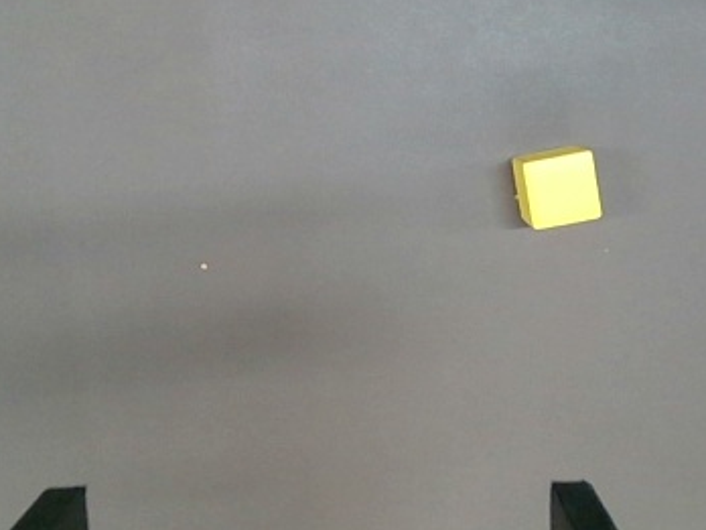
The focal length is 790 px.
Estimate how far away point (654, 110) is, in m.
0.58
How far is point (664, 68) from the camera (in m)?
0.58
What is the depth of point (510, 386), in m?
0.61
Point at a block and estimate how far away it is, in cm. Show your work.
Location: (558, 193)
Endpoints: (518, 194), (596, 180)
Span in pixels = √((596 - 518)² + (194 - 180)²) = 79 px
True span ≈ 5.4 cm
Distance from the camera = focal length × true span / span in pixels = 790 × 5.4 / 79 = 54.0 cm
